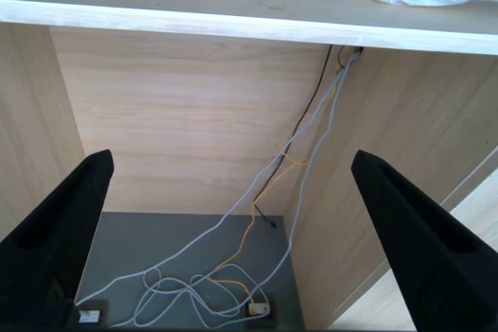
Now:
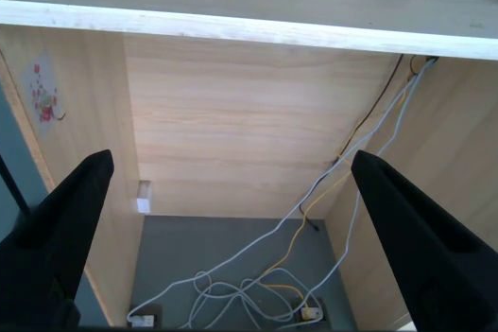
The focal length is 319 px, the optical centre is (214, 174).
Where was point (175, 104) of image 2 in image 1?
[112, 99]
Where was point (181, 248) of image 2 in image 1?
[135, 243]
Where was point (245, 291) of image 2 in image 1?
[193, 287]
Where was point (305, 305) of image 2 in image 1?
[251, 300]
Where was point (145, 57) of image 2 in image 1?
[74, 52]
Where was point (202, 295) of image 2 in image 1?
[150, 290]
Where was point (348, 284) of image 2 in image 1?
[298, 280]
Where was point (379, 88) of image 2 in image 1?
[313, 82]
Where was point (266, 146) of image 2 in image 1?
[210, 141]
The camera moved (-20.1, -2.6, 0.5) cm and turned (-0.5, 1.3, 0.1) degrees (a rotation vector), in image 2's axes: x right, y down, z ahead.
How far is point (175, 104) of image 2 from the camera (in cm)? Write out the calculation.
Match in image 1: (112, 99)
Lens distortion: small
With the camera's turn undone = (112, 99) rotated by (0.5, -1.3, -0.1) degrees = (104, 96)
Disparity in x = 104 - 175 = -71 px
Pixels from centre = 104 - 214 = -110 px
Depth = (focal length · move right - pixels from centre · move ahead) / disparity = (319 · (-20.1) - (-110) · 0.5) / (-71) = (-6411.9 - (-55)) / (-71) = -6356.9 / (-71) = 89.5 cm
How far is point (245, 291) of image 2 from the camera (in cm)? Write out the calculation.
Match in image 1: (193, 287)
Lens distortion: small
With the camera's turn undone = (193, 287) rotated by (0.5, -1.3, -0.1) degrees = (186, 284)
Disparity in x = 186 - 245 = -59 px
Pixels from centre = 186 - 214 = -28 px
Depth = (focal length · move right - pixels from centre · move ahead) / disparity = (319 · (-20.1) - (-28) · 0.5) / (-59) = (-6411.9 - (-14)) / (-59) = -6397.9 / (-59) = 108.4 cm
